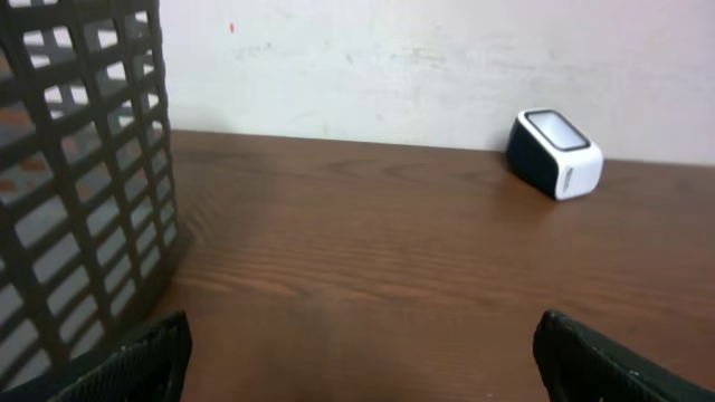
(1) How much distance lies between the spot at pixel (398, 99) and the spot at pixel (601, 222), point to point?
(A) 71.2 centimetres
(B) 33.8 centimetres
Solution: (B) 33.8 centimetres
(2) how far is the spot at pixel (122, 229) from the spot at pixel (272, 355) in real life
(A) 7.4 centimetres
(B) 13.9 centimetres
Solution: (B) 13.9 centimetres
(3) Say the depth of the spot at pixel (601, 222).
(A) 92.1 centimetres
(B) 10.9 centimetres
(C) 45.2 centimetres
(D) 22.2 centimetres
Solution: (C) 45.2 centimetres
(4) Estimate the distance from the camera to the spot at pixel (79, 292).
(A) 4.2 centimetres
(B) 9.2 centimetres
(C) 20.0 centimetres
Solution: (C) 20.0 centimetres
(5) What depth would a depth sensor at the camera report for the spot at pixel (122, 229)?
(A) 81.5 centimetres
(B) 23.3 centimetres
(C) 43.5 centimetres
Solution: (B) 23.3 centimetres
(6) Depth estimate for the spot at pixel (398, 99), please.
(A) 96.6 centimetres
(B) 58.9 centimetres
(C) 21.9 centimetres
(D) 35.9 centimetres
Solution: (B) 58.9 centimetres
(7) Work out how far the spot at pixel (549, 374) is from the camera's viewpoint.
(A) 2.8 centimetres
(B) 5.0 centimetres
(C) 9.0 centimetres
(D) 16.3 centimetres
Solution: (C) 9.0 centimetres
